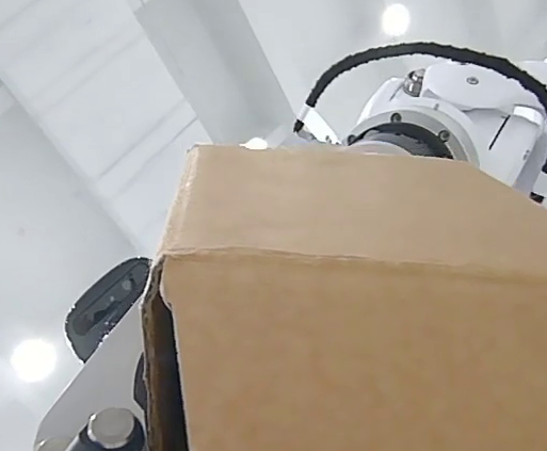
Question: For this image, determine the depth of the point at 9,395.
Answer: Around 3.83 m

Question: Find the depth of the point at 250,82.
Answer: Around 4.71 m

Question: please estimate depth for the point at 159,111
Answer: Around 3.85 m

